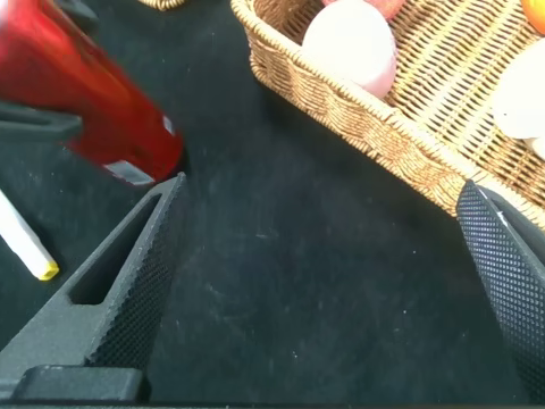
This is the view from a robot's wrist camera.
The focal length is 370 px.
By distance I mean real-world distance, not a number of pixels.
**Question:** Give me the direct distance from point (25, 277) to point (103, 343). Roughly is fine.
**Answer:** 255 millimetres.

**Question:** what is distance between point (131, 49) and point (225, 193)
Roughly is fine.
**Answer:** 154 millimetres.

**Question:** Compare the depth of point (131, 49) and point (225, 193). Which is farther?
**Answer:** Point (131, 49).

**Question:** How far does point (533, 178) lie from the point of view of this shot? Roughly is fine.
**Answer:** 241 millimetres.

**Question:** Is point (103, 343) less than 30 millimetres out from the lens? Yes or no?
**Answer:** No.

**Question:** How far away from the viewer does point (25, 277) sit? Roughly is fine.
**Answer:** 278 millimetres.

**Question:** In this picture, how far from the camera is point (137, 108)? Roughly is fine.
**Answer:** 216 millimetres.

